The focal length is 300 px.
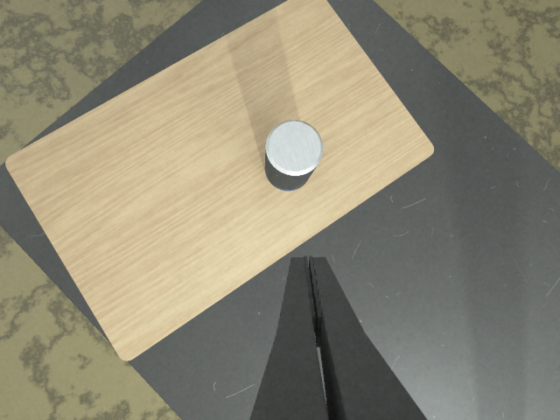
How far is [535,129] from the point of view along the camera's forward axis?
1280mm

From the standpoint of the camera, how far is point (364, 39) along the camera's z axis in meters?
0.532

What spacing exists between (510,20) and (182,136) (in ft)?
5.326

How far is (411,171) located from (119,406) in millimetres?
1202

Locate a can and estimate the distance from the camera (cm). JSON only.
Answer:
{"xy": [292, 154], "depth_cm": 38.1}

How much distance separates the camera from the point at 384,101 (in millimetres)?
518

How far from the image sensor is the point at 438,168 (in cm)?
50.8

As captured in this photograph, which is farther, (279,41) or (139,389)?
(139,389)

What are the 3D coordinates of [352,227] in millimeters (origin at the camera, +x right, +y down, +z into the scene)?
(116, 27, 486)

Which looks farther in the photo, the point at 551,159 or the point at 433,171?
the point at 551,159

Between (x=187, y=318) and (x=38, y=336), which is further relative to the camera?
(x=38, y=336)

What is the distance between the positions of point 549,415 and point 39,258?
809 mm

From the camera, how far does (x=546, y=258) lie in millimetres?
499

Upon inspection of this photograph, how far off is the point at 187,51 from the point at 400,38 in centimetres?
37.1

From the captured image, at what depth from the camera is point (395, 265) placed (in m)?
0.482

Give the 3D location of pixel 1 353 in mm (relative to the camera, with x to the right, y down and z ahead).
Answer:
(-962, 494, 1047)

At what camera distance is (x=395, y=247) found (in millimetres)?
486

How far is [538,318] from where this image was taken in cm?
48.5
